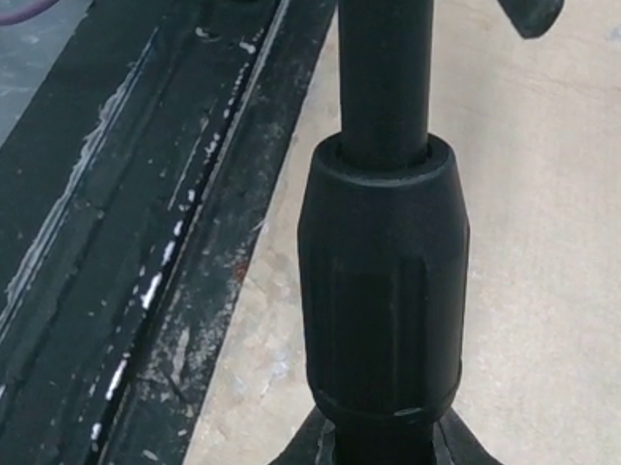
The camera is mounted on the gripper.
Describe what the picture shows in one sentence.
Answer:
A black pole with a thick tapered collar stands over a worn beige surface, beside a scuffed dark strip with pale marks.
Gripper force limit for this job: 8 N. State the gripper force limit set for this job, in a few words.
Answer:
8 N
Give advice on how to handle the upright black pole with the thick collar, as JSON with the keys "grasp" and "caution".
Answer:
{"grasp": "close around the upright shaft or the thick collar from the side", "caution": "keep it upright and avoid knocking the legs at its base"}
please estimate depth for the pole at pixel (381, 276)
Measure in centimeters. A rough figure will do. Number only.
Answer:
9
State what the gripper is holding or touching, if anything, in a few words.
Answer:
Nothing that can be seen
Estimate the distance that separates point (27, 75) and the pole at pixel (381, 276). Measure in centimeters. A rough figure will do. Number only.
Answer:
39
